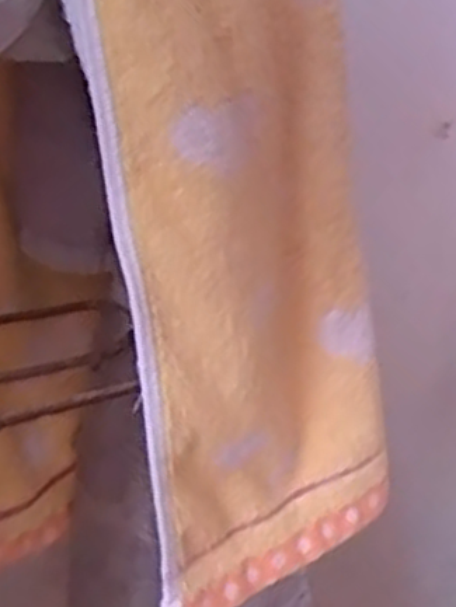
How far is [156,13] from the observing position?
1.024 feet

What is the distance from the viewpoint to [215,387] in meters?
0.36

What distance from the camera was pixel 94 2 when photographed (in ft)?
0.99

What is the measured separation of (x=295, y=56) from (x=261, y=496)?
18.5 cm

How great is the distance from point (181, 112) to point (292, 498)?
18.6 centimetres

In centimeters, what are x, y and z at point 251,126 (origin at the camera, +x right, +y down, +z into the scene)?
(0.9, -6.7, 36.0)

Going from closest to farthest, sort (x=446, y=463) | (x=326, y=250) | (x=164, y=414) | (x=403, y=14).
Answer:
(x=164, y=414)
(x=326, y=250)
(x=403, y=14)
(x=446, y=463)

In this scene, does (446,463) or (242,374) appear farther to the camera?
(446,463)

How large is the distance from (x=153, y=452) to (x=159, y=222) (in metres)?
0.09

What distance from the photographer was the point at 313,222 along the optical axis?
1.347 feet

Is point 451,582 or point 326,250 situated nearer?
point 326,250

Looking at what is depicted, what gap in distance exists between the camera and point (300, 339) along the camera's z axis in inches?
16.32

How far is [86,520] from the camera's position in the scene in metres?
0.46

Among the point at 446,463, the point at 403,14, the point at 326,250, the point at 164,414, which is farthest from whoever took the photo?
the point at 446,463

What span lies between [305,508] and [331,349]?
0.07 m

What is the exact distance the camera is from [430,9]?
0.68 metres

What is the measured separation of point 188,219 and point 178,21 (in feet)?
0.23

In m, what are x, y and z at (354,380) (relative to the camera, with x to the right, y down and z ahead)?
(0.058, 0.035, 0.435)

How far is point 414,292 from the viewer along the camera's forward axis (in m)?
0.78

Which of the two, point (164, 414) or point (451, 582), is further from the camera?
point (451, 582)

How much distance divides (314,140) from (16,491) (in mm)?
206

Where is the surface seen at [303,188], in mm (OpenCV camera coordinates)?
(32, -49, 403)

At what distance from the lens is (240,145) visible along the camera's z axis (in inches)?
13.85
